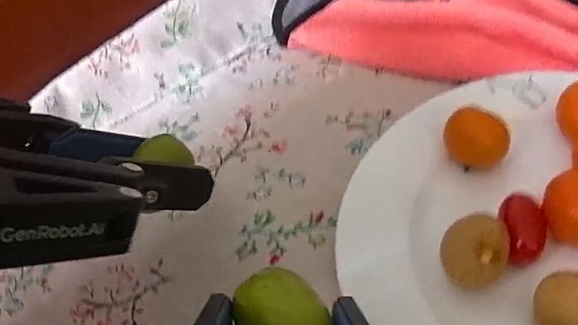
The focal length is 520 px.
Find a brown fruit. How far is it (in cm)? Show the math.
Location: (477, 244)
Edges: (474, 214), (474, 289)
Span in pixels = 289 − 214 = 75 px
Real span ≈ 2.8 cm
Distance = focal length × real span / span in pixels = 520 × 2.8 / 75 = 19.4 cm
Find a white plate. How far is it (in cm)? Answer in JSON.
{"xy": [403, 196], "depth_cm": 22.8}
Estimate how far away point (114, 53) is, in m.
0.36
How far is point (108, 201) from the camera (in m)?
0.13
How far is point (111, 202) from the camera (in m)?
0.13
